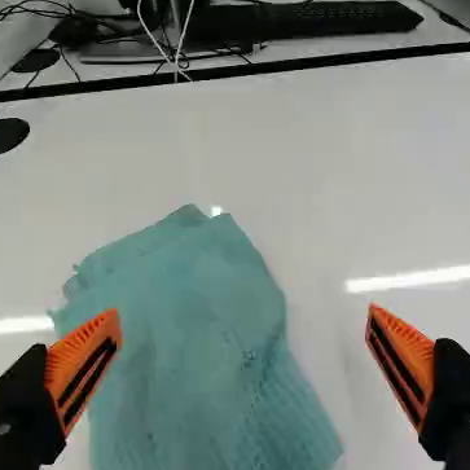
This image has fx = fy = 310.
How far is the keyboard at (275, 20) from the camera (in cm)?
57.3
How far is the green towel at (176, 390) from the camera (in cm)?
22.0
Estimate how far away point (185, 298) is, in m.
0.258
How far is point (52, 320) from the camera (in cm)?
26.5
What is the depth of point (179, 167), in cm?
39.3
